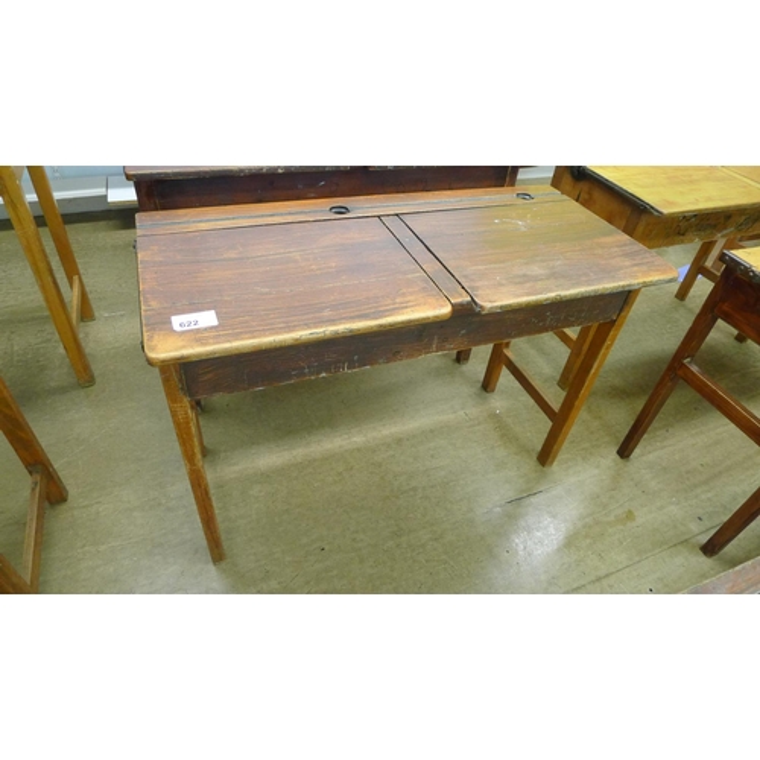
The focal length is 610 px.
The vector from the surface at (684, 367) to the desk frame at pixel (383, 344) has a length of 93.0 centimeters.
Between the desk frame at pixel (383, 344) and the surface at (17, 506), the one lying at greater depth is the surface at (17, 506).
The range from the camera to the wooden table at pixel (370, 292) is 115.0 centimeters.
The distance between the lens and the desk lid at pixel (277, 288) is 114.1 centimeters.
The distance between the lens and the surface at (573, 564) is 159.3 centimeters.
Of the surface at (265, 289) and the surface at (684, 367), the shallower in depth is the surface at (265, 289).
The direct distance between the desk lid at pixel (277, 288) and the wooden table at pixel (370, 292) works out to 17.5 centimeters.
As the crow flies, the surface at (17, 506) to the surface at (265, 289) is 101.5 centimeters.
